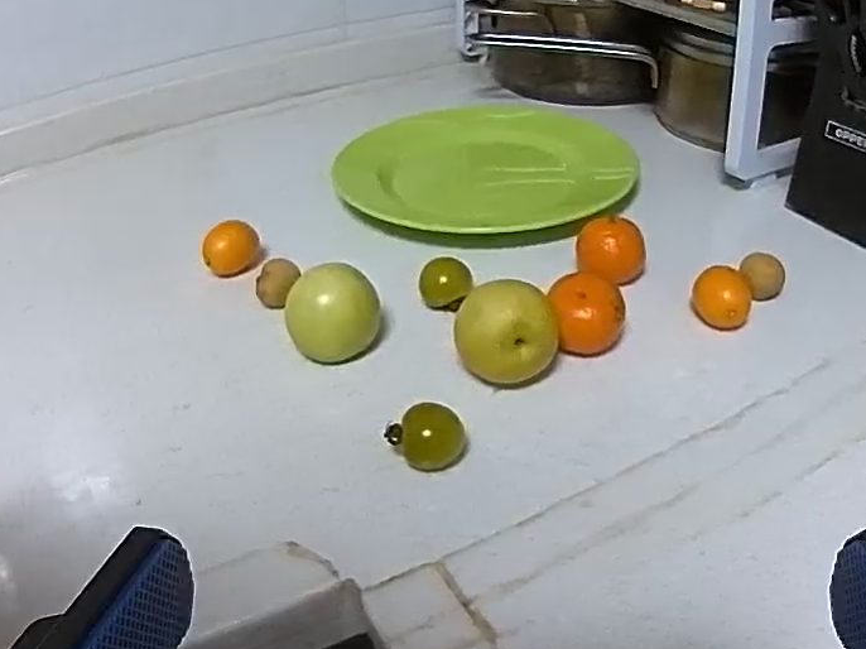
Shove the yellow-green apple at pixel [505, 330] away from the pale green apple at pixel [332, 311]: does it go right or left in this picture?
Right.
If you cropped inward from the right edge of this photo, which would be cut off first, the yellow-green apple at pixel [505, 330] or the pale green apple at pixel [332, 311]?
The yellow-green apple.
